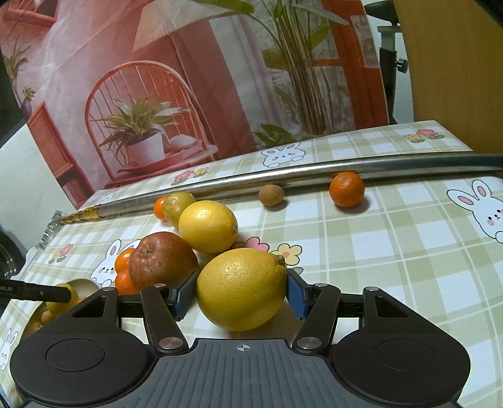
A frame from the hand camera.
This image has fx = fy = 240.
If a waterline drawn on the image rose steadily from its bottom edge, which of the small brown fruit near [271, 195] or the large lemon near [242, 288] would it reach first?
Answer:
The large lemon.
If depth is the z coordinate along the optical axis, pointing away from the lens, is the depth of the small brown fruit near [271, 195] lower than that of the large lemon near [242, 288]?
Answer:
No.
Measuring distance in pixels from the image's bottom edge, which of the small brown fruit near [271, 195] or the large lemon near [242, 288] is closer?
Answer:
The large lemon.
